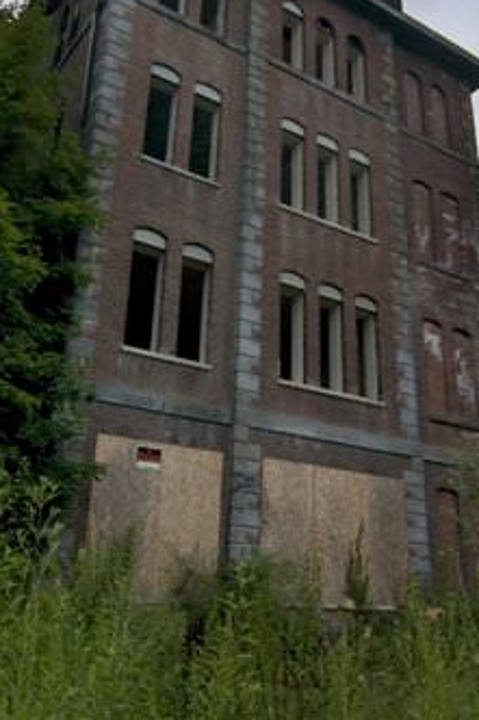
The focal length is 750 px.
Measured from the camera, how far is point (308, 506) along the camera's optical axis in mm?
14828

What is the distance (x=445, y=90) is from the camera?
21860mm

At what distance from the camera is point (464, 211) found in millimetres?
20724

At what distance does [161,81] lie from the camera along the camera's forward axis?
52.7 feet

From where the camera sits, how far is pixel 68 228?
1249 cm

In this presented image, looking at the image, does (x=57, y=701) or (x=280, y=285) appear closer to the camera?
(x=57, y=701)

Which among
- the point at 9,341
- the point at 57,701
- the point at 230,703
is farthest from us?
the point at 9,341

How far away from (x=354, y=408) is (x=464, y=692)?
455 inches

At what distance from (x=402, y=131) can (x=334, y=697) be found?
17998 mm

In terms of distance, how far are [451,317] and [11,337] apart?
11966 millimetres

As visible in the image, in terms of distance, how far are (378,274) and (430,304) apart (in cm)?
179

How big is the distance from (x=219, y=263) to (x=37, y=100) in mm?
4951

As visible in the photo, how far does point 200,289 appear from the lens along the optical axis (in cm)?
1560

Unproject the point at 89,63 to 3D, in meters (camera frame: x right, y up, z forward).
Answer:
(-3.19, 6.30, 15.59)

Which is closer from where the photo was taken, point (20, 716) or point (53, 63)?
point (20, 716)

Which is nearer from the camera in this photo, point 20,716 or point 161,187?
point 20,716

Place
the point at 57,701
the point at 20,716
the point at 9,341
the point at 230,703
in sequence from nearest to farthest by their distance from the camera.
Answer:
the point at 20,716, the point at 57,701, the point at 230,703, the point at 9,341

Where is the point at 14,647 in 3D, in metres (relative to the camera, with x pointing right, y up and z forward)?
(-0.96, -1.22, 3.51)

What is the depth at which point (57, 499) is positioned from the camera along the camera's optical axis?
38.2 feet

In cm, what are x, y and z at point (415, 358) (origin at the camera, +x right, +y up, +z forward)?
(418, 5, 1784)

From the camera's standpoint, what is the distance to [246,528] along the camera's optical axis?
544 inches

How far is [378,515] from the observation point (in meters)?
15.8

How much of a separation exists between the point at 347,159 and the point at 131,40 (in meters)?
6.16
